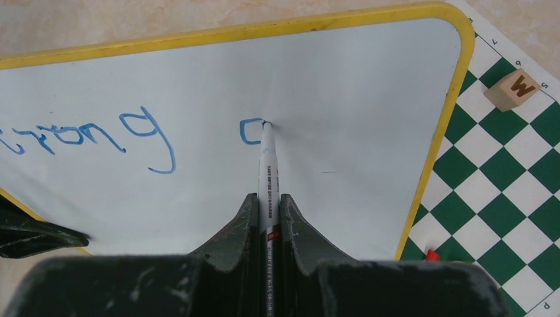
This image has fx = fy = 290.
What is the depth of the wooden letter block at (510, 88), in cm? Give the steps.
Actual span ≈ 3.3 cm
Endpoints: (502, 78), (522, 103)
Span in the image = √((522 − 502)² + (103 − 78)²) = 32 px
Distance from the camera = focal length × actual span ÷ span in the image = 290 × 3.3 ÷ 32 = 29.9 cm
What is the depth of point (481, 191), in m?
0.32
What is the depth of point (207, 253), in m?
0.07
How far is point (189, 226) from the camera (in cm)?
27.0
